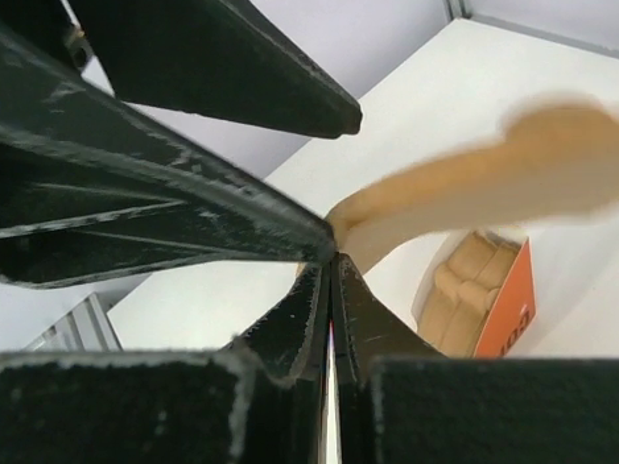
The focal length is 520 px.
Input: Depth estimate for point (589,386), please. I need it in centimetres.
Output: 3.2 cm.
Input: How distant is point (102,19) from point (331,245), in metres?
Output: 0.083 m.
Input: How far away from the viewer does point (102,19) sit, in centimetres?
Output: 13.3 cm.
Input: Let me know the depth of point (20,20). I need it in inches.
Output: 4.8 in.
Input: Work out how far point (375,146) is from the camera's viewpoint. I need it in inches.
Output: 27.9 in.
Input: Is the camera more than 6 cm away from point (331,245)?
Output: Yes.
